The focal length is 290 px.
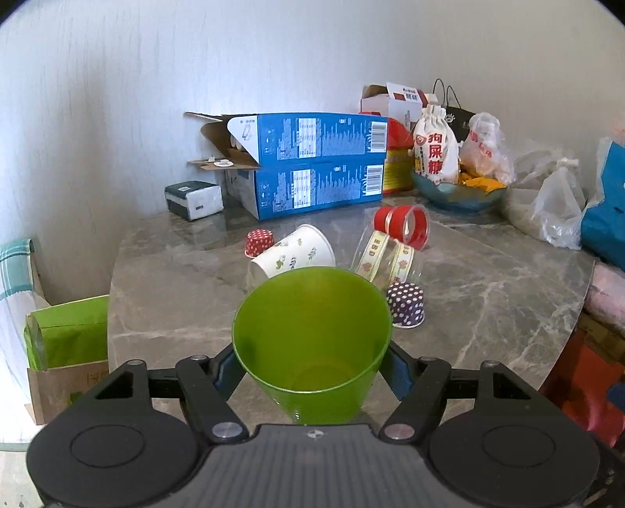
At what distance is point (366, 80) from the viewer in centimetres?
78.0

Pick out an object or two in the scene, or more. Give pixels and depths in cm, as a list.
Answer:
- green cup (311,340): 16.2 cm

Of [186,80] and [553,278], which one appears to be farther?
[186,80]

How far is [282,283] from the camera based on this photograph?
0.481 ft

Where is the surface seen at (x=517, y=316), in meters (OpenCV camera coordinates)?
(0.246, 0.048, 0.287)

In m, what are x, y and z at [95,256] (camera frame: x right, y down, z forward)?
(-0.553, -0.053, 0.591)

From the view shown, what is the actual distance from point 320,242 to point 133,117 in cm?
57.2

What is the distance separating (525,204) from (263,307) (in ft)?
2.069

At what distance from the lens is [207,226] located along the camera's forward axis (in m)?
0.535

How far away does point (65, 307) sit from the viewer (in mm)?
327

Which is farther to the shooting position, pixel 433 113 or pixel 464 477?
pixel 433 113

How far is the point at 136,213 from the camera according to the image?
24.15 inches

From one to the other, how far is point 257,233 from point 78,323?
1.005ft

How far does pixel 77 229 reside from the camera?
1.758 ft

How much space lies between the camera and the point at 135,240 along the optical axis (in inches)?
19.57

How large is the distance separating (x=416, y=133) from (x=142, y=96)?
642 millimetres

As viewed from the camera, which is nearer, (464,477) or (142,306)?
(464,477)

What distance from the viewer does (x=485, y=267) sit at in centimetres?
38.8
